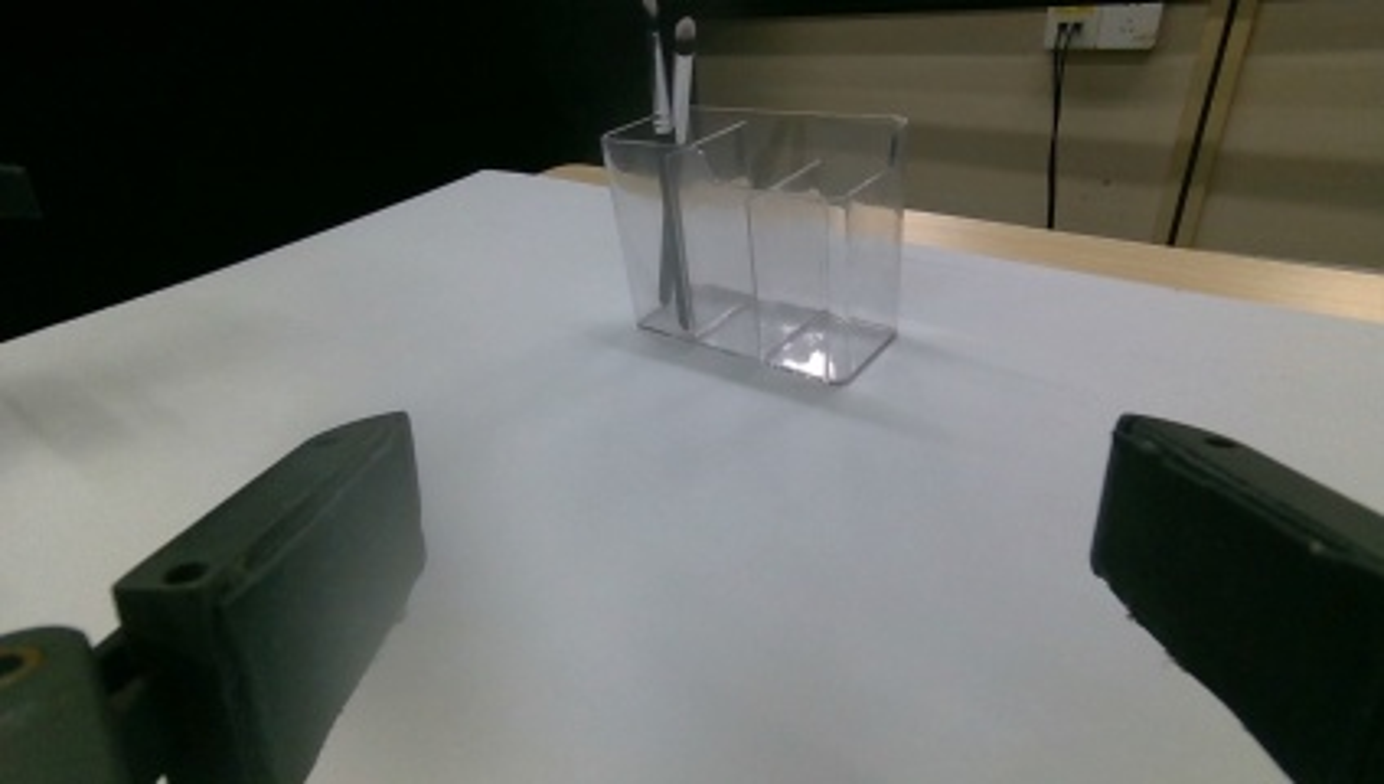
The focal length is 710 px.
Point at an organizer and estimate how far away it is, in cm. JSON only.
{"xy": [758, 246], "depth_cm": 29.6}
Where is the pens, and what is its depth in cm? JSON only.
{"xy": [670, 181], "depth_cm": 30.9}
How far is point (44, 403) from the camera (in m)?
0.392
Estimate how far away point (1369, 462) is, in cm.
23.5
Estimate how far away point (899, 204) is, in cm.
30.0
